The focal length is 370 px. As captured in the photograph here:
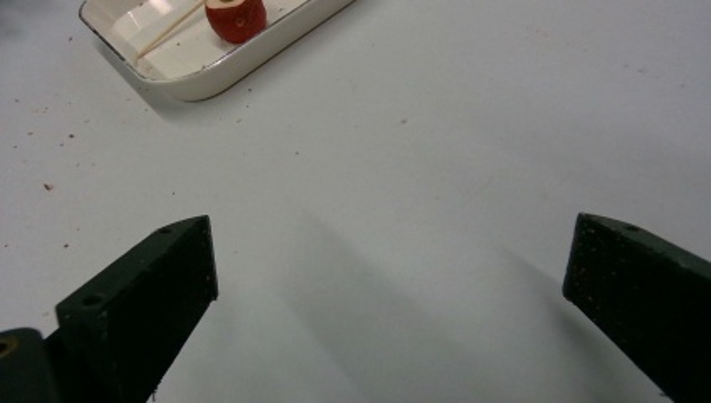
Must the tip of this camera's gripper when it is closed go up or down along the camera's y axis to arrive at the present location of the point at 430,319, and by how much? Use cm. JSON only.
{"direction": "down", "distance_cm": 2.9}

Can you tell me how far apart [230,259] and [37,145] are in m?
0.145

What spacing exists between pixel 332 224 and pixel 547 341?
7.5 cm

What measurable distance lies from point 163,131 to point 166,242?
125 millimetres

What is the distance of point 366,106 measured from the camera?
6.36 inches

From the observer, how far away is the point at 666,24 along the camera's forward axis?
156 millimetres

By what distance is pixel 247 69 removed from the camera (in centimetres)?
18.4

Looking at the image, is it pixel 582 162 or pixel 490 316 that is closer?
pixel 490 316

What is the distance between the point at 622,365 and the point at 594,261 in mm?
38

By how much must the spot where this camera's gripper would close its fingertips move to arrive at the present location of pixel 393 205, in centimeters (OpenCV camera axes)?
(0.5, -0.5, 1.9)

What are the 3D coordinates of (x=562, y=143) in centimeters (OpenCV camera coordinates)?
(7.6, -2.1, 13.3)

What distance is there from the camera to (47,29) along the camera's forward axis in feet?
0.872

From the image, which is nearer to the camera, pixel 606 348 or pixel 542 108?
pixel 606 348

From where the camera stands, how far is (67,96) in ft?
0.692

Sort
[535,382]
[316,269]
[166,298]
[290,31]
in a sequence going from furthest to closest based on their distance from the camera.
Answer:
[290,31] → [316,269] → [535,382] → [166,298]

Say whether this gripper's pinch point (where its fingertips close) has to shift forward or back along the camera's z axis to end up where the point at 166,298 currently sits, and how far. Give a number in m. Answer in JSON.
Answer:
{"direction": "back", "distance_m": 0.042}

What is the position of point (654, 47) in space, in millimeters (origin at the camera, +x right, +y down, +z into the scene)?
(124, -63, 150)

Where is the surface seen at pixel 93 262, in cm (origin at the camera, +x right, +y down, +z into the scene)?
(-10.3, 2.4, 14.2)

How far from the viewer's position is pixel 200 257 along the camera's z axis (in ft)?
0.275

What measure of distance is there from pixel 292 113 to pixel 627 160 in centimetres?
13.3

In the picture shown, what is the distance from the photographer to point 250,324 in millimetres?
117

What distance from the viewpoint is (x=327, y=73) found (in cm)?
18.0

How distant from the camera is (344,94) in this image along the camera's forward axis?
0.554 feet

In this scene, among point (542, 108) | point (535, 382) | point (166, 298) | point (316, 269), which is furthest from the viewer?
point (542, 108)

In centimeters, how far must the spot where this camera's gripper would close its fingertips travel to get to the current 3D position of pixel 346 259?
2.1

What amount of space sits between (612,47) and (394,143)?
0.104m

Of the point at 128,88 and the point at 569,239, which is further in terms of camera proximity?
the point at 128,88
